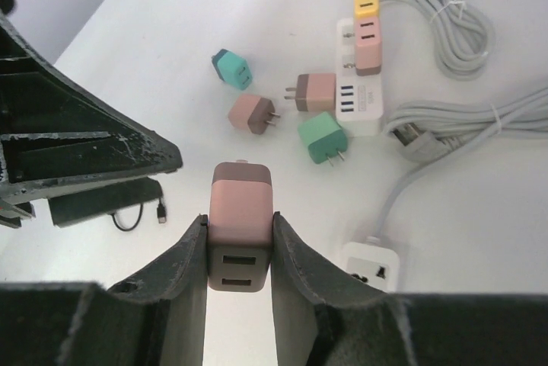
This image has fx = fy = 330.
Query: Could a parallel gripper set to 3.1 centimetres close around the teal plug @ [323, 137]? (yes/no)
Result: no
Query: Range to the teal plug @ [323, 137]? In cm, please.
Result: 35.2 centimetres
